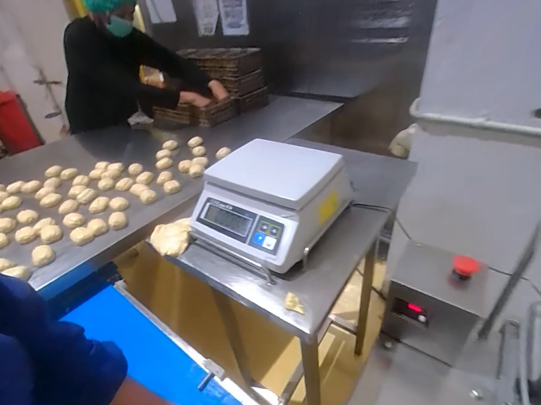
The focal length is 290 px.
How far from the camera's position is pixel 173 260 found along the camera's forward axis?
59.7cm

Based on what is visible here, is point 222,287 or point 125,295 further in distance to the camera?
point 125,295

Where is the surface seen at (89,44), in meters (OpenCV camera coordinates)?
(-0.934, -0.817, 1.518)

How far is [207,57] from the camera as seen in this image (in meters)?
1.557

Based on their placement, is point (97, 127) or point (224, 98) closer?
point (224, 98)

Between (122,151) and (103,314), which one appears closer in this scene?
(103,314)

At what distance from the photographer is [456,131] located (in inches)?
34.91

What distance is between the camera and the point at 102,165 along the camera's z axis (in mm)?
1123

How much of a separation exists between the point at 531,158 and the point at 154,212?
1.076 m

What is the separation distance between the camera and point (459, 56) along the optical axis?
0.811 metres

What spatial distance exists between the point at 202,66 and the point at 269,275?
1.408 m

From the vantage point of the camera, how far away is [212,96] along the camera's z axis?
1546 millimetres

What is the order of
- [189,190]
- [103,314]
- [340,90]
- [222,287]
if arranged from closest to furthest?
[222,287]
[103,314]
[189,190]
[340,90]

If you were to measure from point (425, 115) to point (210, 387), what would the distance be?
92.3cm

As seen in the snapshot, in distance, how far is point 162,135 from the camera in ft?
5.259

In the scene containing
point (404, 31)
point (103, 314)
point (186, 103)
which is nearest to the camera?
point (103, 314)

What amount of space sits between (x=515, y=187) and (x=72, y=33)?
79.56 inches

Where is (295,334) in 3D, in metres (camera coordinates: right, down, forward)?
(0.038, 0.200, 0.446)

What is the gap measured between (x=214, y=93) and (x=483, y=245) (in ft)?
4.494

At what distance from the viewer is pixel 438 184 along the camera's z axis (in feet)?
3.392

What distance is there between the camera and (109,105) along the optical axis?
1.667m

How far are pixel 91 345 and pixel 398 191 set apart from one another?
76.7 cm

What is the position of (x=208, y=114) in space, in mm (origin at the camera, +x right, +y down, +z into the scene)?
(-305, -434, 1443)
